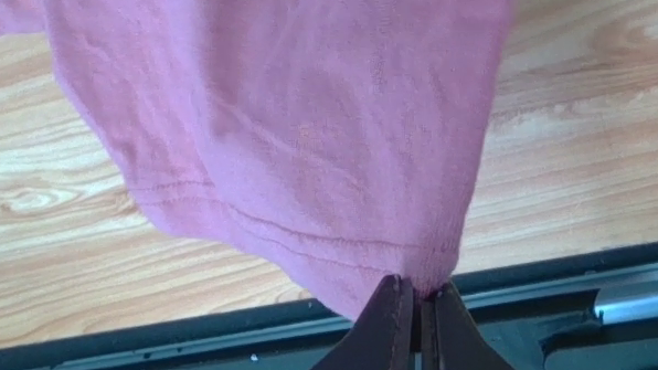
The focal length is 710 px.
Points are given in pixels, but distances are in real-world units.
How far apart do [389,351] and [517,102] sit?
15.1cm

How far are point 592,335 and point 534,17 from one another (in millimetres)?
123

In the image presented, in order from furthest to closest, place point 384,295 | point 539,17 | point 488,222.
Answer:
point 488,222 > point 539,17 > point 384,295

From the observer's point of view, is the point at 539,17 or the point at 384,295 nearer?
the point at 384,295

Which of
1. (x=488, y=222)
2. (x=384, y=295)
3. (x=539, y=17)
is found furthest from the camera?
(x=488, y=222)

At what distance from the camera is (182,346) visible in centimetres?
35.3

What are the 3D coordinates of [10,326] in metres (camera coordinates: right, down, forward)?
(-0.162, 0.074, 0.389)

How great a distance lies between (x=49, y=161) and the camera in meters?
0.319

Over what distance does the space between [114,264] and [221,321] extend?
55 millimetres

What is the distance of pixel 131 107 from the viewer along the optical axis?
0.284 metres

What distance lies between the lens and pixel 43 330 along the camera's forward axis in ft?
1.254

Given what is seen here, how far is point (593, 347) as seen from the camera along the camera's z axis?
0.850 feet

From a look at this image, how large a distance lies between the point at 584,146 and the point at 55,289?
261 millimetres

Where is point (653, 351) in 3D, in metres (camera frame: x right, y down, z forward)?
(0.121, 0.062, 0.251)

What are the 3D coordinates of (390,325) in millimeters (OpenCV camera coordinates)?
(10, 22, 111)

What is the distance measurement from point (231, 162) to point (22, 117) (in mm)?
108

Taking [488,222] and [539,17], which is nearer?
[539,17]

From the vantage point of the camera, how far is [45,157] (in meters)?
0.318

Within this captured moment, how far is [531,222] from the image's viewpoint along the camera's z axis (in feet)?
0.825

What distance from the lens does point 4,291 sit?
1.234ft

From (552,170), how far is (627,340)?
0.240 feet

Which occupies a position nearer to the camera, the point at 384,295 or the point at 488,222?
the point at 384,295

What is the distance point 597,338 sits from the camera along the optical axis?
258mm
